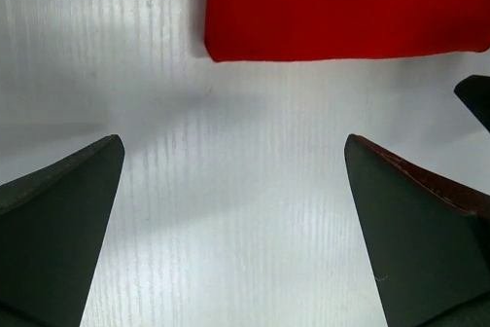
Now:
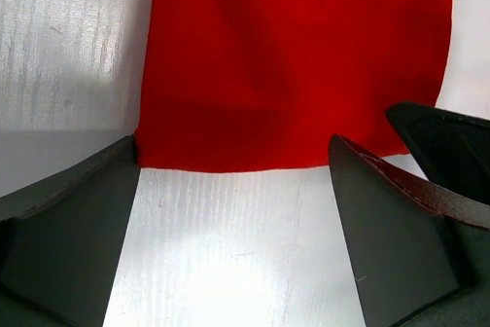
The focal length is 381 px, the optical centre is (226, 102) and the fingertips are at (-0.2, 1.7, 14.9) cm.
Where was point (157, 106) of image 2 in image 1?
[222, 3]
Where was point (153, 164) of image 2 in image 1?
[223, 58]
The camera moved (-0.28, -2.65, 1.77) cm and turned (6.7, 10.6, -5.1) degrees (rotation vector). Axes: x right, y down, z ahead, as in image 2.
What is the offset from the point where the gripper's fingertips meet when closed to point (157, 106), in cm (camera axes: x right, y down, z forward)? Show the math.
In image 1: (222, 3)
Lens distortion: small
Corrected for the turn = (222, 3) rotated by (-6.7, -10.6, 5.1) degrees = (158, 45)
Parallax in y = 45 − 106 = -61 px
Pixels from centre = 45 − 102 = -57 px
Depth = (focal length × move down − pixels from centre × move ahead) ÷ parallax = (381 × (-2.65) − (-57) × 1.77) ÷ (-61) = (-1009.65 − (-100.89)) ÷ (-61) = -908.76 ÷ (-61) = 14.9 cm
Right of the camera = (x − centre x) × depth ÷ focal length = (157 − 226) × 14.9 ÷ 381 = -2.7 cm
Down from the camera = (y − centre y) × depth ÷ focal length = (106 − 102) × 14.9 ÷ 381 = 0.2 cm
From the fingertips = (right, down, depth) − fingertips = (-2.7, 0.2, 14.9) − (-0.2, 1.7, 14.9) = (-2.5, -1.5, 0.0) cm
Would closing now pinch that exact spot? maybe
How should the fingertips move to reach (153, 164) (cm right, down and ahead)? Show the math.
In image 1: (223, 58)
Lens distortion: small
Corrected for the turn = (223, 58) rotated by (-6.7, -10.6, 5.1) degrees = (154, 99)
Parallax in y = 99 − 164 = -65 px
Pixels from centre = 99 − 102 = -3 px
Depth = (focal length × move down − pixels from centre × move ahead) ÷ parallax = (381 × (-2.65) − (-3) × 1.77) ÷ (-65) = (-1009.65 − (-5.31)) ÷ (-65) = -1004.34 ÷ (-65) = 15.5 cm
Right of the camera = (x − centre x) × depth ÷ focal length = (153 − 226) × 15.5 ÷ 381 = -3.0 cm
Down from the camera = (y − centre y) × depth ÷ focal length = (164 − 102) × 15.5 ÷ 381 = 2.5 cm
From the fingertips = (right, down, depth) − fingertips = (-3.0, 2.5, 15.5) − (-0.2, 1.7, 14.9) = (-2.8, 0.8, 0.6) cm
Would closing now pinch that exact spot? maybe
